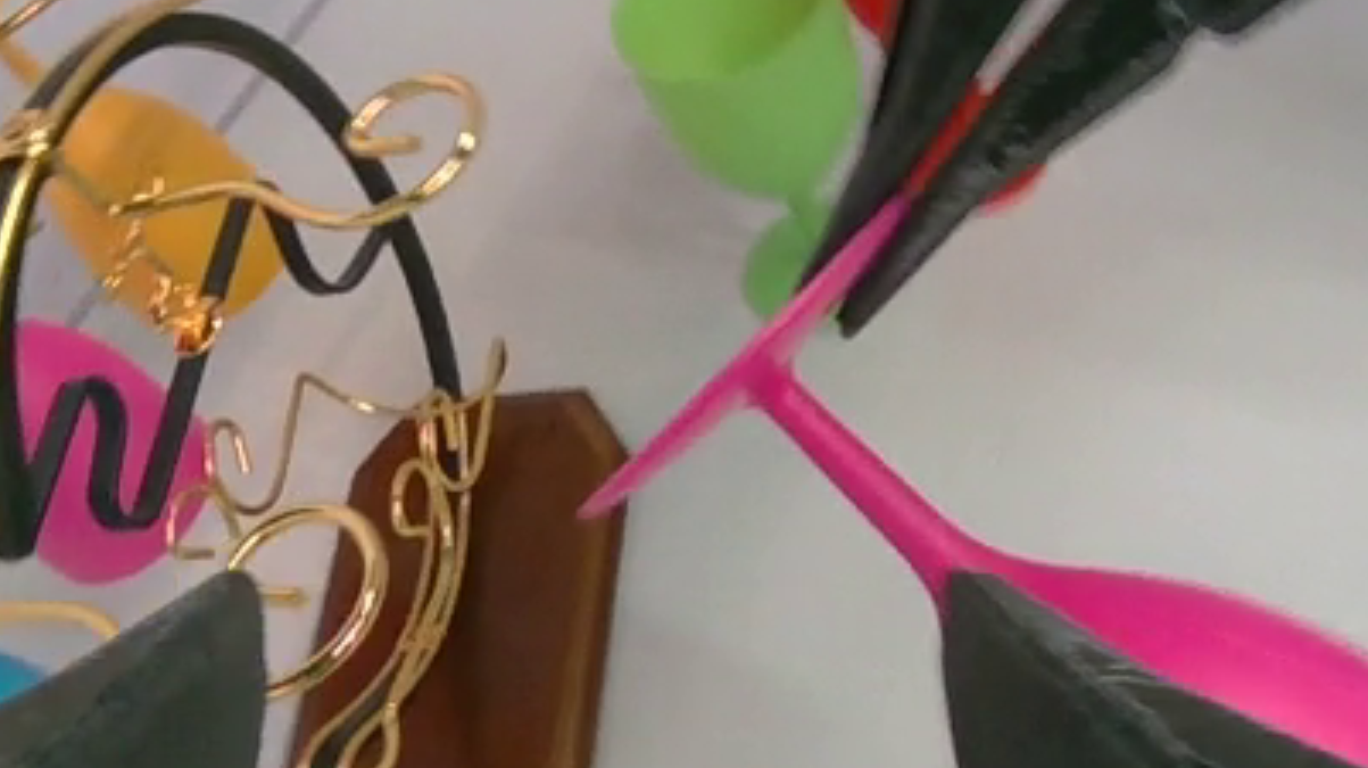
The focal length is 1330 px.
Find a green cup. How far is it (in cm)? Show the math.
Pixel: (728, 25)
Edge pixels: (682, 145), (855, 55)
Size in the image = sqrt((855 - 682)^2 + (145 - 55)^2) = 195 px
Actual size ≈ 6.9 cm
Depth = focal length * actual size / size in the image = 1330 * 6.9 / 195 = 47.1 cm
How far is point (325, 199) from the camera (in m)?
0.758
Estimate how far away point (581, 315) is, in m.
0.642
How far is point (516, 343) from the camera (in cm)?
65.0
